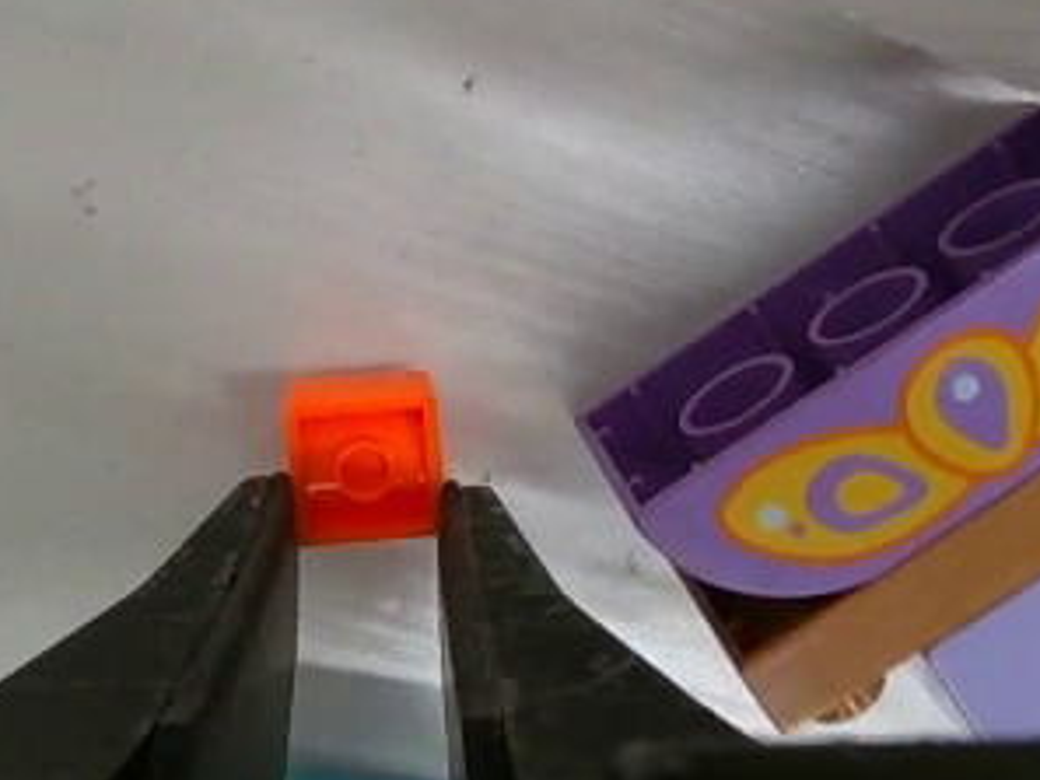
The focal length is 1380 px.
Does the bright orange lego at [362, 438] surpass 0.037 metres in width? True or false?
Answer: False
